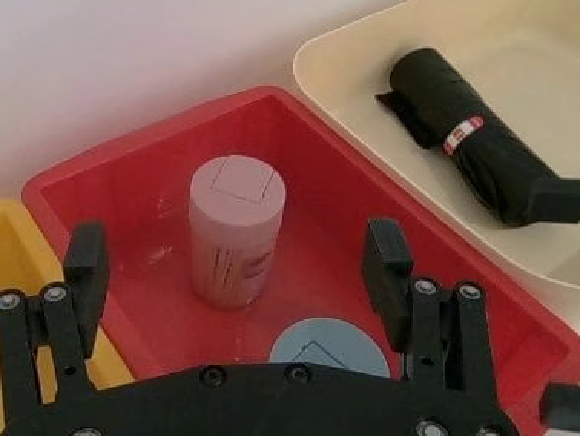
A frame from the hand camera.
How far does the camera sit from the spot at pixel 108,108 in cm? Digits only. 37.3
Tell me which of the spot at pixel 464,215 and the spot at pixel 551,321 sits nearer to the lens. spot at pixel 551,321
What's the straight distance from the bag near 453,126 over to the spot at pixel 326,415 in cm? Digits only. 35.9
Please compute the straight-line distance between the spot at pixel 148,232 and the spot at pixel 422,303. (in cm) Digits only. 26.6
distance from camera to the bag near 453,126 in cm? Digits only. 43.9
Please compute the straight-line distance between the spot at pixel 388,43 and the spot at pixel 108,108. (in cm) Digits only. 24.1
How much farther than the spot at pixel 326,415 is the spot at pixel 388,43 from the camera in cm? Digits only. 38.0
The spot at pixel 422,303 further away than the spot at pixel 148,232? Nope.
